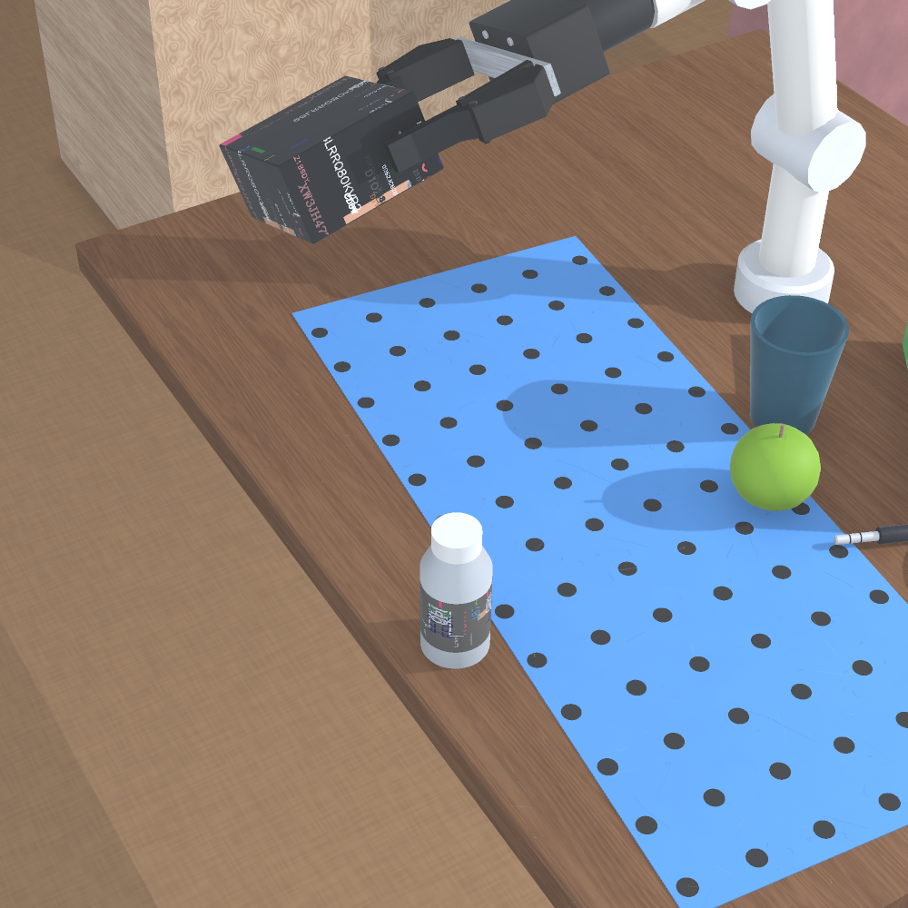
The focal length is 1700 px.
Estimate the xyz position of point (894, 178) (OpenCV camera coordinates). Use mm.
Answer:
(376, -235, 1450)

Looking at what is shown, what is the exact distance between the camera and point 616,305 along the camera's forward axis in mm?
1314

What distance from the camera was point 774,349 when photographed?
1.143m

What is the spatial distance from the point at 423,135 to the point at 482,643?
1.017ft

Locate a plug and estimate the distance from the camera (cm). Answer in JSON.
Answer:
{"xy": [877, 536], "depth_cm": 111.8}

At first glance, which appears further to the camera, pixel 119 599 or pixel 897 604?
pixel 119 599

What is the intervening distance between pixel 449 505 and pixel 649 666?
188 millimetres

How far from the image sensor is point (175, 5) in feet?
7.467

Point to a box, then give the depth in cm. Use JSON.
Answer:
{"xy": [326, 158], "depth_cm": 93.1}

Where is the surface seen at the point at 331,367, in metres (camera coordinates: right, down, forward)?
(-0.090, -0.064, 1.255)

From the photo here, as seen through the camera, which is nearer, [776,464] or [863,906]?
[863,906]

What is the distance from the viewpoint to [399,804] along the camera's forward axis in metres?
1.945

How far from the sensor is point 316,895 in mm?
1854

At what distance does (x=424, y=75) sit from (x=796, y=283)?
0.380 metres

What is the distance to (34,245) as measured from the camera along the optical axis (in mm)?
2746

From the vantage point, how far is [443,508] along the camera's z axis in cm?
114.6

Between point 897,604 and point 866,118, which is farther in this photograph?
point 866,118

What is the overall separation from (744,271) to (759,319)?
0.125m

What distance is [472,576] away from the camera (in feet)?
3.268
